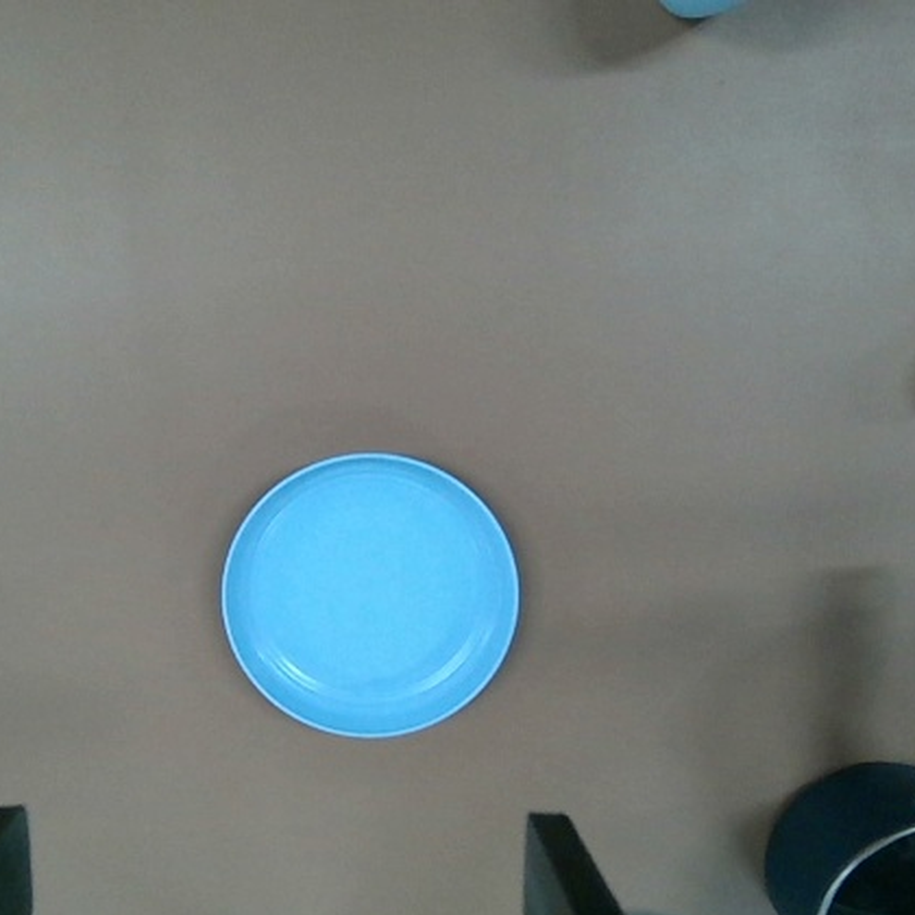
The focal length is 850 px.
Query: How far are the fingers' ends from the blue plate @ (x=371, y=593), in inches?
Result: ~16.3 inches
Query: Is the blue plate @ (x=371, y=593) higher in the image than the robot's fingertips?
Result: yes
